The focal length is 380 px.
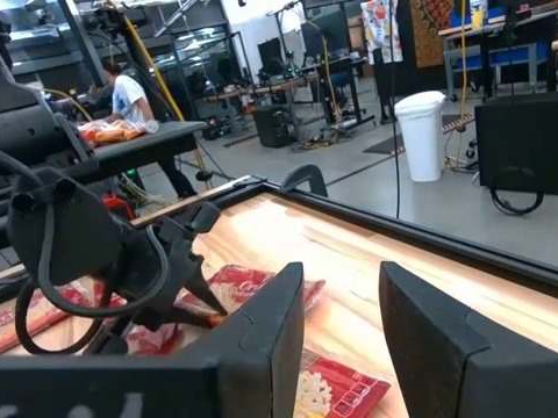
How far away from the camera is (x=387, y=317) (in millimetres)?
94

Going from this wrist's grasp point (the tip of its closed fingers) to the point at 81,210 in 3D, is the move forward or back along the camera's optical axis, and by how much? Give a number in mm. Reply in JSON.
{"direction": "forward", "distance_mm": 162}

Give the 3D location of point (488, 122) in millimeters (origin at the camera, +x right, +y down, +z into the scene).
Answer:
(1314, -542, 2228)

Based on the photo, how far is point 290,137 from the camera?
4.75 metres

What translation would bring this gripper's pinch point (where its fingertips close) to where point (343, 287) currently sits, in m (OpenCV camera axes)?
(0.054, 0.070, 0.313)

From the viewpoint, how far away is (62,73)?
15.277 ft

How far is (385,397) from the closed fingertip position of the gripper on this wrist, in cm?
22.1

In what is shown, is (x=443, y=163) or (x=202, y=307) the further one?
(x=443, y=163)

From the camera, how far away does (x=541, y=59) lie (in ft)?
9.26

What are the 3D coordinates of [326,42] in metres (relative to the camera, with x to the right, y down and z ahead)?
(0.518, -1.807, 4.025)

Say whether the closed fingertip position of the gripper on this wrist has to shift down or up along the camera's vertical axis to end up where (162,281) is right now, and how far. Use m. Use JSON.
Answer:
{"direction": "down", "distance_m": 0.039}

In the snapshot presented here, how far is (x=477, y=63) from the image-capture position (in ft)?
10.45

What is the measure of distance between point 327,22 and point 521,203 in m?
2.99

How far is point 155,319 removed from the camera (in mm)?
363

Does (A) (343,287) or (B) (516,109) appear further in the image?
(B) (516,109)

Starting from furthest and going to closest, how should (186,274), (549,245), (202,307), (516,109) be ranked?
(516,109), (549,245), (202,307), (186,274)

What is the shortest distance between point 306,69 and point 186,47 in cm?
167.5

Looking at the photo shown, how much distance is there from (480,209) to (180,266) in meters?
2.27

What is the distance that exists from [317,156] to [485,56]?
6.054 feet

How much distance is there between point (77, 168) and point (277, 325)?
0.32 metres

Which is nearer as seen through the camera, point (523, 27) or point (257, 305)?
point (257, 305)

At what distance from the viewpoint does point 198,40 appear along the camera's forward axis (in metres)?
4.84

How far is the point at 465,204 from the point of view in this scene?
2291 mm

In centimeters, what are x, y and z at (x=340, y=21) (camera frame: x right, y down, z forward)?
(66.7, -203.0, 399.9)

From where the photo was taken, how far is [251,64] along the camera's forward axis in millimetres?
5040

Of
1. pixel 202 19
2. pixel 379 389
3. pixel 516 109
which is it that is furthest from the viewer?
pixel 202 19

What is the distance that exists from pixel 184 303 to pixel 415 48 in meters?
4.25
